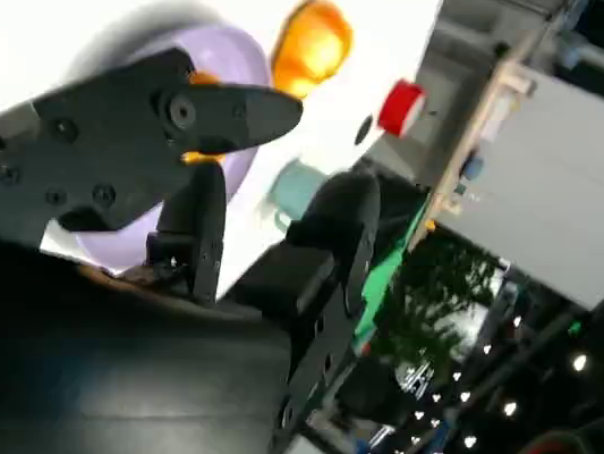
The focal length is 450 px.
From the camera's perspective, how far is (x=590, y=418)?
394.1cm

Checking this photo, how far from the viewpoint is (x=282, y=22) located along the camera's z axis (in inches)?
15.40

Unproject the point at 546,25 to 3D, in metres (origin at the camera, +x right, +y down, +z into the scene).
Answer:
(1.196, -0.986, 2.174)

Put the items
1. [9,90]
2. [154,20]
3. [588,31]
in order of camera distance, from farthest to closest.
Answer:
[588,31]
[154,20]
[9,90]

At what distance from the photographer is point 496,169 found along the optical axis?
8.049ft

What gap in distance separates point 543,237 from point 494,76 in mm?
1137

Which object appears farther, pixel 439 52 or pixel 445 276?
pixel 445 276

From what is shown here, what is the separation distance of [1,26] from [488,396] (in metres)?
5.561

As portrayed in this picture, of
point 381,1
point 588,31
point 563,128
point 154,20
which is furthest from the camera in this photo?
point 588,31

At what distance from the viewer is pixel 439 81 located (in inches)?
88.72

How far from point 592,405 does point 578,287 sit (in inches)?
82.86

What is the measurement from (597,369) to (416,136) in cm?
331.1

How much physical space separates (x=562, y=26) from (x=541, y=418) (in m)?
4.031

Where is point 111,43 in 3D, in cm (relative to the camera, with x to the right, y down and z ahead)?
(-10.9, -10.5, 25.2)

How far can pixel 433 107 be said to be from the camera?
231.7 centimetres

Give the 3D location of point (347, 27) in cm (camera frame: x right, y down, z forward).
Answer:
(4.2, -18.6, 41.7)

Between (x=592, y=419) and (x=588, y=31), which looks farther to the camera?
(x=592, y=419)

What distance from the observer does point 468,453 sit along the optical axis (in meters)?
4.864

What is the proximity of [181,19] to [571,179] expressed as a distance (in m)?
2.479

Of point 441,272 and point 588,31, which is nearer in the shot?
point 588,31

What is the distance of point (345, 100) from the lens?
2.050 feet

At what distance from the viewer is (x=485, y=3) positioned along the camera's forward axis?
91.25 inches

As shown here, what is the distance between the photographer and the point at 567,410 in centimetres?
440.5
